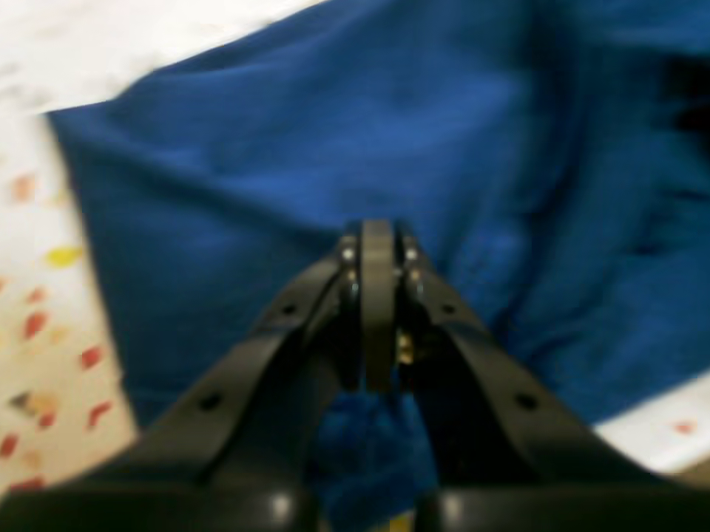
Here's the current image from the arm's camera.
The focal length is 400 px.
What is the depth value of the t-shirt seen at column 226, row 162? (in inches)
6.6 inches
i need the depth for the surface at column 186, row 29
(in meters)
0.175 meters
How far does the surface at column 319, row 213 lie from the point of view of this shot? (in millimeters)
160 millimeters
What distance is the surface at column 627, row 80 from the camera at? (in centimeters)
16.2 centimeters
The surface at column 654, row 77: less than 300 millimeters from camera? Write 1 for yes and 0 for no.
1
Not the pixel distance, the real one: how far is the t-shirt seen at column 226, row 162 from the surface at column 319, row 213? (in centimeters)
4.5 centimeters
